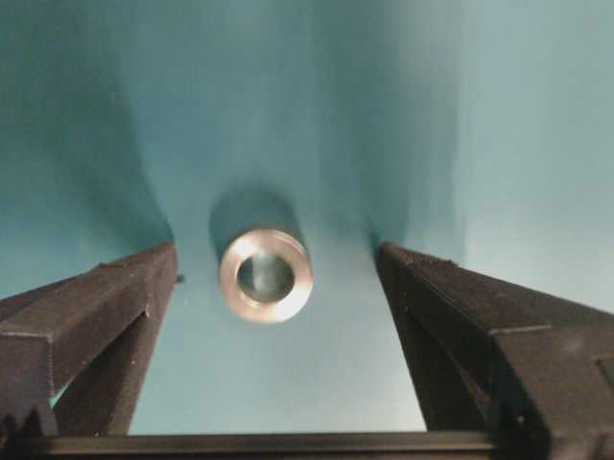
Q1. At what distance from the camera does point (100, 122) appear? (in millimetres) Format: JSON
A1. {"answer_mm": 159}

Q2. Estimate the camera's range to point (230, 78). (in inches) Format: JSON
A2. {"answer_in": 6.2}

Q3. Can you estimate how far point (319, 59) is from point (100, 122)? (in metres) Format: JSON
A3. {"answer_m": 0.059}

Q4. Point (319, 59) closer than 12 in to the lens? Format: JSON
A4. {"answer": true}

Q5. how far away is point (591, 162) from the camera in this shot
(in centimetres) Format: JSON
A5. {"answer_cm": 16.5}

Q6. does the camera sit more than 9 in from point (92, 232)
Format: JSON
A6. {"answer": false}

